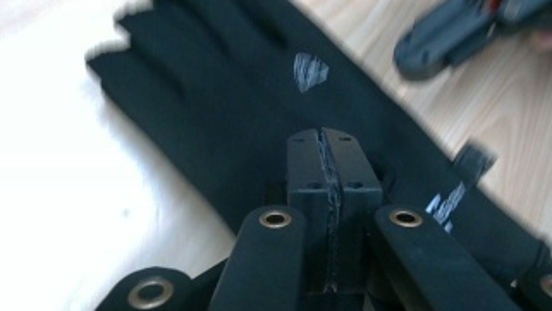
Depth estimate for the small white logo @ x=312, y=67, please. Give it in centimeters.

17.9

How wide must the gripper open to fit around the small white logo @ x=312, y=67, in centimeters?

1.6

